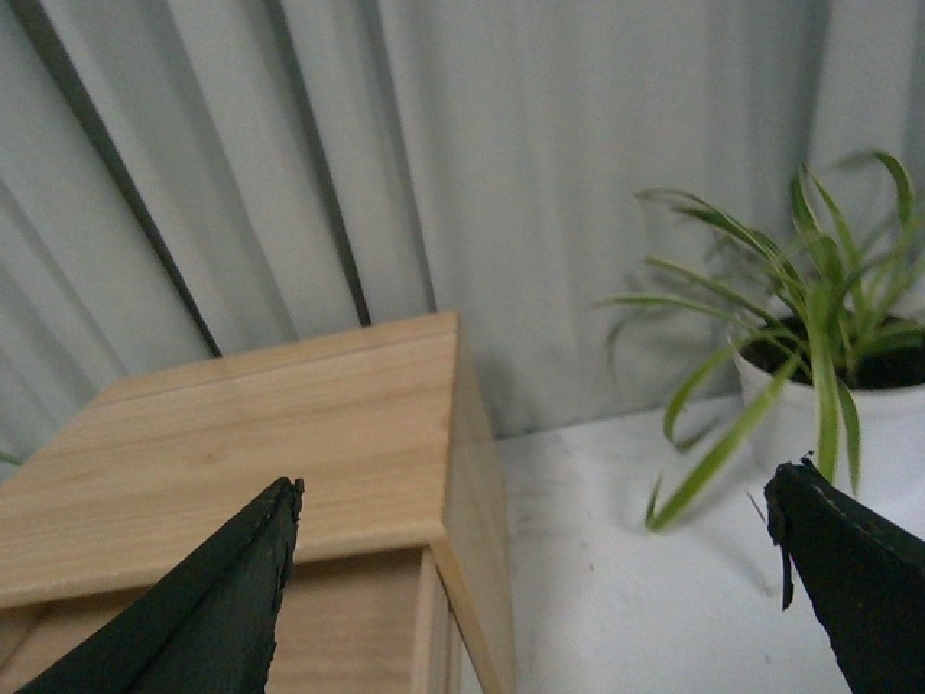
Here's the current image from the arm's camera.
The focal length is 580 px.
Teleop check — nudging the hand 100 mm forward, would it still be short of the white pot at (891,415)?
yes
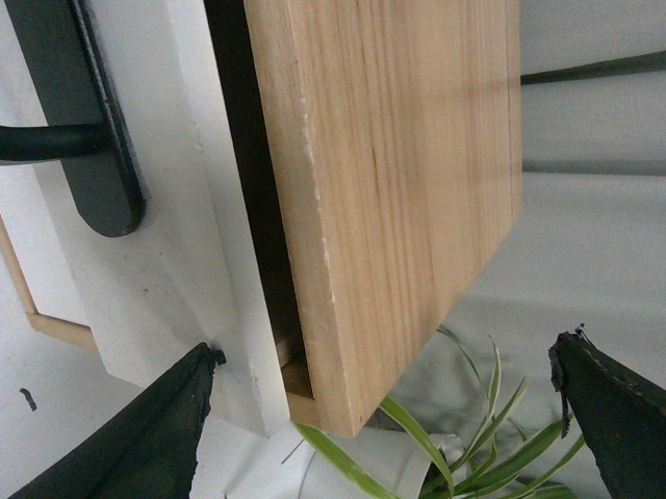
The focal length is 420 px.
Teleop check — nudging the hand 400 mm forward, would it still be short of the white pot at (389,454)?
no
